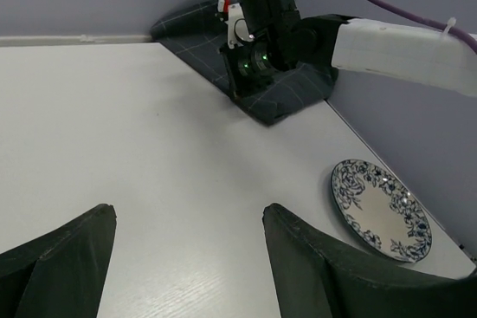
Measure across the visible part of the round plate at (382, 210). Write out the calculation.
Physical size ≈ 21.4 cm
Edges: (336, 165), (426, 255)
Size in pixels = √((426 - 336)² + (255 - 165)²) = 127 px
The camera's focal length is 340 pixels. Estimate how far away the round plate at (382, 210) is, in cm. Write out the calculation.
Distance = focal length × physical size / size in pixels = 340 × 21.4 / 127 = 57.3 cm
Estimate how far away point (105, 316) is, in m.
0.36
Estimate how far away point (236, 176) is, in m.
0.55
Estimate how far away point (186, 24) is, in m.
0.73
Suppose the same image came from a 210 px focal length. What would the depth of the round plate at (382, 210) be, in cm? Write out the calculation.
Distance = focal length × physical size / size in pixels = 210 × 21.4 / 127 = 35.4 cm
